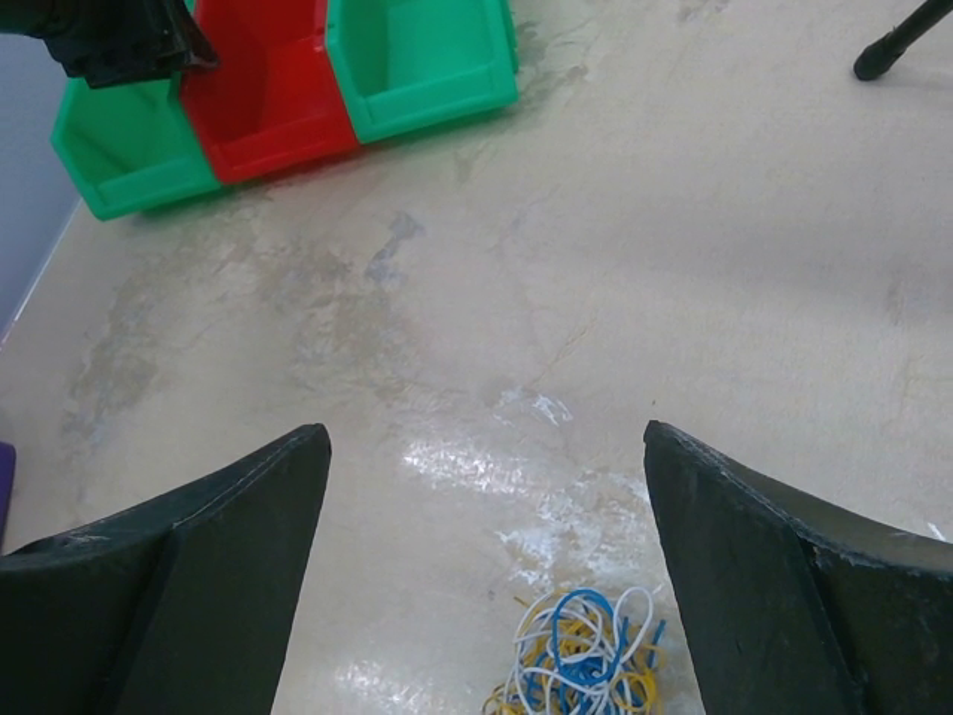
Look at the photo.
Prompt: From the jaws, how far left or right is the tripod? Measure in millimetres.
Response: Should be 230 millimetres to the right.

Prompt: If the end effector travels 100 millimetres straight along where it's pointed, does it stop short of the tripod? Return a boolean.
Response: true

